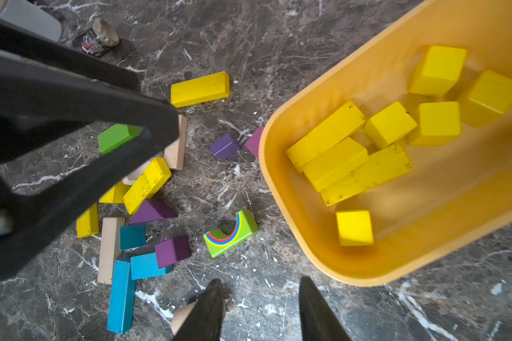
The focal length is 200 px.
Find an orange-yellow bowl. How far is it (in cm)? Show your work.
Position in the image: (361, 280)
Edges: (377, 35), (478, 238)
Apparent size = √((478 - 377)² + (238 - 35)²) = 227 px
Physical size ≈ 16.8 cm
Distance from the camera = focal length × physical size / apparent size = 200 × 16.8 / 227 = 14.8 cm
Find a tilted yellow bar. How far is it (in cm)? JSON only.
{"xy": [146, 185], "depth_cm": 28.0}
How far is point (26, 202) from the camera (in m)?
0.069
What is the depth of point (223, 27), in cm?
30.7
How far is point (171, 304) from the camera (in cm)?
27.2
